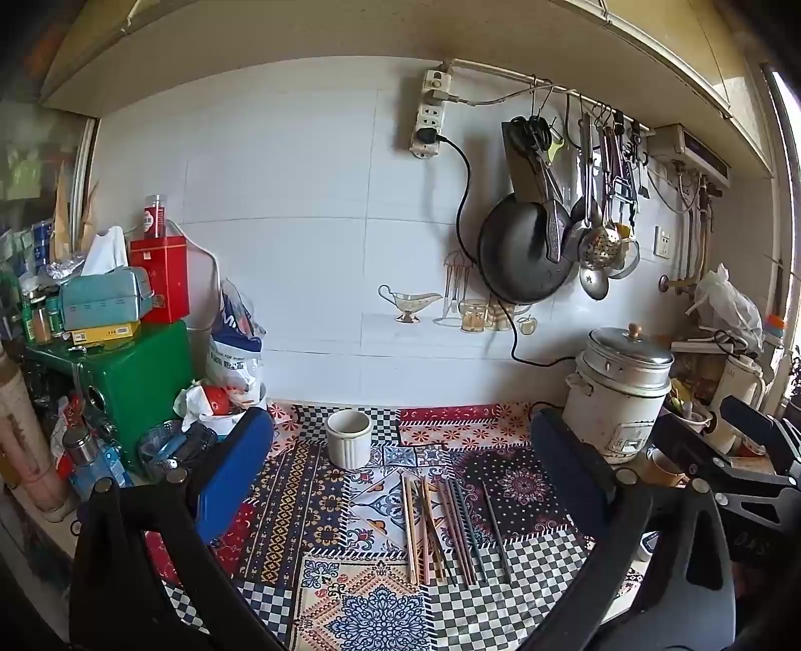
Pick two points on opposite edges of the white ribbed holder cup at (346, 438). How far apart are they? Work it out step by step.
Physical size ≈ 8.4 cm
Endpoints: (326, 437), (371, 441)
Size in the image = √((371 − 326)² + (441 − 437)²) = 45 px
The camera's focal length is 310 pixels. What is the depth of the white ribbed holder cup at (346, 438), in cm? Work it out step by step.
Depth = focal length × physical size / size in the image = 310 × 8.4 / 45 = 57.9 cm
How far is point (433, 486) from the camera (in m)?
0.52
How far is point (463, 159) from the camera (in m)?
0.57
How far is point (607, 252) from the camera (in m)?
0.56
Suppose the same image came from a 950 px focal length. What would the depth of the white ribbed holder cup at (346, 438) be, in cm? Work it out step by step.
Depth = focal length × physical size / size in the image = 950 × 8.4 / 45 = 177.3 cm
